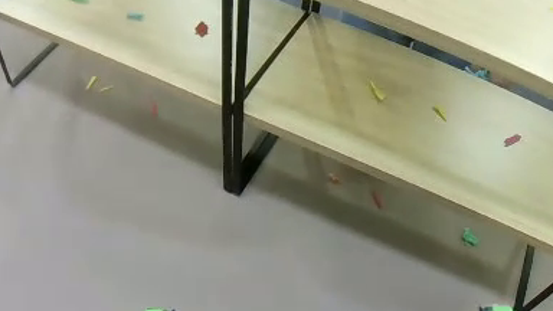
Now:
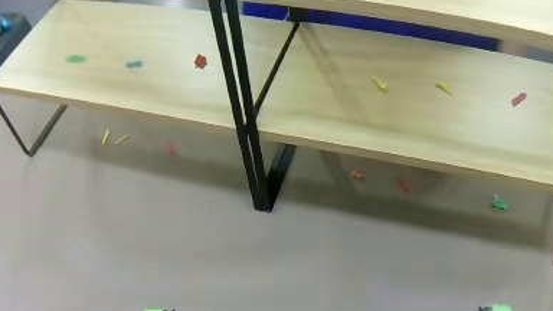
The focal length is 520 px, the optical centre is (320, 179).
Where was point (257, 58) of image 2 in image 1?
[258, 39]
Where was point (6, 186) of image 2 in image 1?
out of view
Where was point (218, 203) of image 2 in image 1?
[188, 176]
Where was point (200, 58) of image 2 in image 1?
[202, 26]
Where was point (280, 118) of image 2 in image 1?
[268, 105]
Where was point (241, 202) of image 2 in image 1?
[212, 179]
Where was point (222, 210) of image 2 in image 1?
[190, 184]
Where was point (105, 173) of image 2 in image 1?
[83, 120]
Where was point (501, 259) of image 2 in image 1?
[458, 294]
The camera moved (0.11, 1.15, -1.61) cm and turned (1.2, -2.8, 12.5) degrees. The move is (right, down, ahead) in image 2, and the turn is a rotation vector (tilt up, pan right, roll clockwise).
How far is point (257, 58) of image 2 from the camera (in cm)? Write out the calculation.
Same point in image 1: (258, 39)
Lens distortion: small
With the camera's turn undone = (258, 39) rotated by (-1.2, 2.8, -12.5) degrees = (256, 65)
Disparity in y = 65 - 58 = 7 px, too small to triangulate
Depth by eye ≈ 62.6 cm
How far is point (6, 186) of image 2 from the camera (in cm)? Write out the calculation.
Same point in image 1: out of view, so can't triangulate
Depth by eye ≈ 71.6 cm
